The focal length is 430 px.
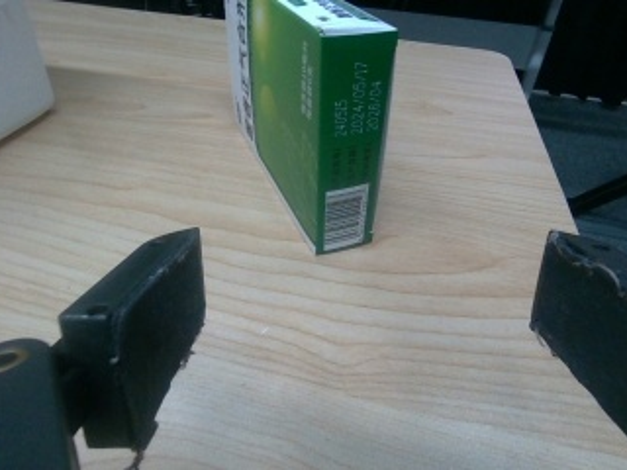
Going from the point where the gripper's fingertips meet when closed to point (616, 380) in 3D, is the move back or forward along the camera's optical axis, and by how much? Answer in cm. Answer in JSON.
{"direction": "back", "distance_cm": 4.1}

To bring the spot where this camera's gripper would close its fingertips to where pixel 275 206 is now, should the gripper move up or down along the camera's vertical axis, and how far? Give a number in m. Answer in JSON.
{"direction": "up", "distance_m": 0.021}

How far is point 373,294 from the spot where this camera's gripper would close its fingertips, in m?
0.062

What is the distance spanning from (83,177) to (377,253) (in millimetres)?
160

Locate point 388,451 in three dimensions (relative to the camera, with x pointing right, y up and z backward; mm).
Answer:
(22, -63, -123)

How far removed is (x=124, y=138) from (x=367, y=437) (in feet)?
0.737

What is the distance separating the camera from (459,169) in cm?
25.1

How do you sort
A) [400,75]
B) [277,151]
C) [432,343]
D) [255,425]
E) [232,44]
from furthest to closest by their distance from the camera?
[400,75]
[232,44]
[277,151]
[432,343]
[255,425]

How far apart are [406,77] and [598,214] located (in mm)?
1107

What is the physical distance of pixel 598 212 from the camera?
119.8 cm

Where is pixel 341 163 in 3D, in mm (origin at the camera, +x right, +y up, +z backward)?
(11, 27, -159)

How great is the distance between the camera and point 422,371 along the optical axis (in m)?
0.144

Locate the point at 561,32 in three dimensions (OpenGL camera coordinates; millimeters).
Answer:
(983, 804, -1644)

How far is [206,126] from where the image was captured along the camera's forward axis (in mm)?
281

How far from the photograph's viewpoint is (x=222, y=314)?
161 mm

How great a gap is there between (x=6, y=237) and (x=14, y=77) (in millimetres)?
117

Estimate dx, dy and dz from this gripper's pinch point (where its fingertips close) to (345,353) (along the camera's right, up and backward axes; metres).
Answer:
(-0.001, -0.035, -0.037)

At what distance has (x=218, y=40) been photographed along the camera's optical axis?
0.430m

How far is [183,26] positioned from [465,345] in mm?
457

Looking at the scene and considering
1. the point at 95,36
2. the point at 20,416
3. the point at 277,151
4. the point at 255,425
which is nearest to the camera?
the point at 20,416

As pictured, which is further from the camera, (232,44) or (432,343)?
(232,44)

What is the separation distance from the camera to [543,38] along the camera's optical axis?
4.704ft

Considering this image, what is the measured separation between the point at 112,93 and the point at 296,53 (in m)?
0.223

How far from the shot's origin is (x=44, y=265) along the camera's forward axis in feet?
0.580

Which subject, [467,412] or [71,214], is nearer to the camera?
[467,412]

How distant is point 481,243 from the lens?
0.198 metres
